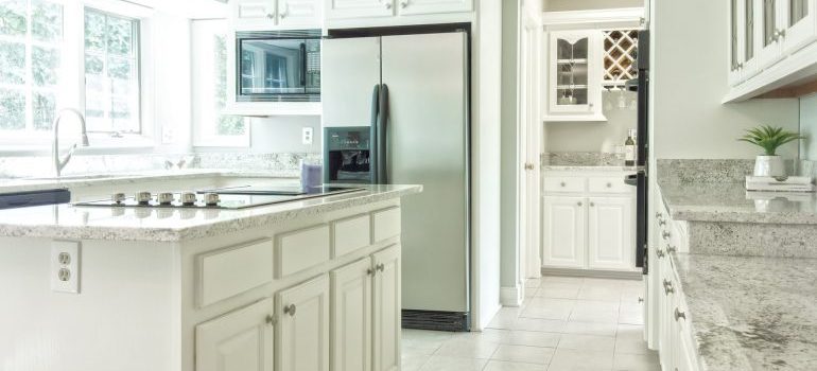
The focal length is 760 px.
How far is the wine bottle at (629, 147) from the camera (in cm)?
632.8
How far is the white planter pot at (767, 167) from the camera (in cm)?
282.2
